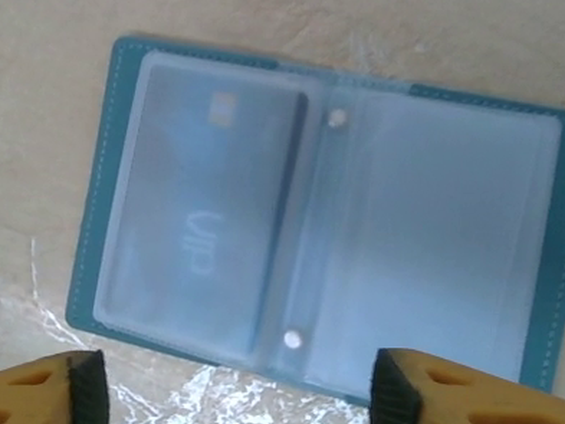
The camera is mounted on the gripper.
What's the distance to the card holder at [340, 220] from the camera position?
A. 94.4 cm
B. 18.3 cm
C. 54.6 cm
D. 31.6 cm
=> B. 18.3 cm
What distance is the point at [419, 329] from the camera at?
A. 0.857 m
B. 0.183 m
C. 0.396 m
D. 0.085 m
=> B. 0.183 m
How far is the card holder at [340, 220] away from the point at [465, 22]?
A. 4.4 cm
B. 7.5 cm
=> B. 7.5 cm
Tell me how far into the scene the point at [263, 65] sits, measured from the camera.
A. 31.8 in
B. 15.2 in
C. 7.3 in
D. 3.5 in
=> C. 7.3 in
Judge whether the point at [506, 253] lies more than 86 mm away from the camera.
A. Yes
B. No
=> A. Yes
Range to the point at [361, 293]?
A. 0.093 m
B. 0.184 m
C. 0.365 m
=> B. 0.184 m
